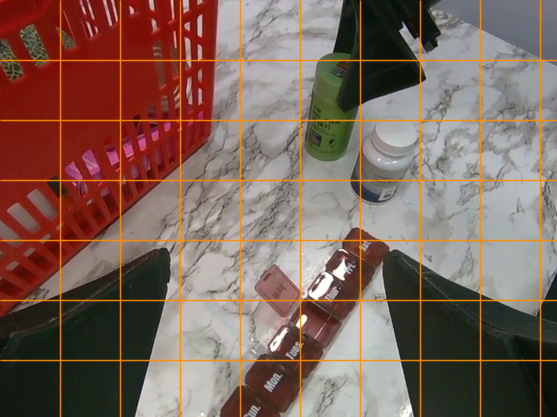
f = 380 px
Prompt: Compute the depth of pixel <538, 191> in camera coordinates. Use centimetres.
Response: Looks like 42.1 centimeters.

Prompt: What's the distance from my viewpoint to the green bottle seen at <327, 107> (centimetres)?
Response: It's 36.5 centimeters away.

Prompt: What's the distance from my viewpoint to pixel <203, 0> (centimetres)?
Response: 28.8 centimeters from the camera.

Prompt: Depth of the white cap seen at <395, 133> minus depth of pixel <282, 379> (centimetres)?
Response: The white cap seen at <395, 133> is farther by 5.3 centimeters.

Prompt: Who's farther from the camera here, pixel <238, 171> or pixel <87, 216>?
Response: Pixel <238, 171> is further away.

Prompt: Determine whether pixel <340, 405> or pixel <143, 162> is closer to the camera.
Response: Looks like pixel <340, 405>.

